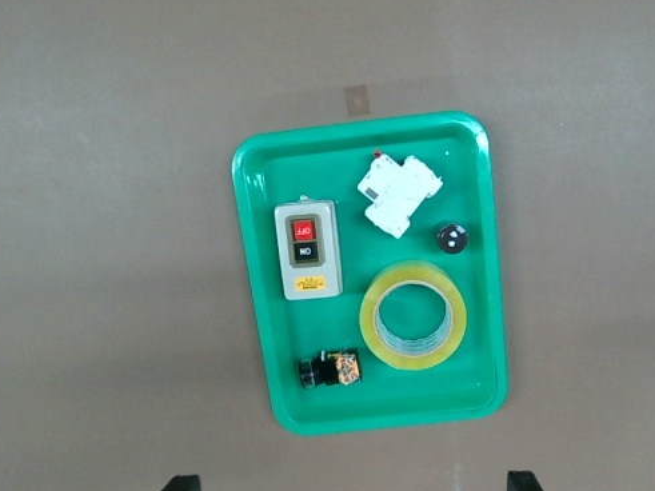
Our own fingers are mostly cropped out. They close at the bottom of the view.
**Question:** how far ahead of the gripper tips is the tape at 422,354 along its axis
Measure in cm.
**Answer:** 38.2 centimeters.

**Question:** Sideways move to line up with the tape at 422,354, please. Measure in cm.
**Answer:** 4.4 centimeters right, approximately.

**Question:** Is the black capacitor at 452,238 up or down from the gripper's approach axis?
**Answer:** You'd move up.

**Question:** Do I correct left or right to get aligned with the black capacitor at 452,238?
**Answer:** Right, judging by the image.

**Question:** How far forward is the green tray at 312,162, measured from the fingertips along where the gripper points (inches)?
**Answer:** About 15.9 inches.

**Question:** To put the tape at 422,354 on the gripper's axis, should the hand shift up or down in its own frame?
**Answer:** It's down.

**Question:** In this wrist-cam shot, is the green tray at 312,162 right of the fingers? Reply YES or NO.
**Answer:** NO

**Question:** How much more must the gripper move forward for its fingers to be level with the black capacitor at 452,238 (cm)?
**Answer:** 36.2 centimeters more.

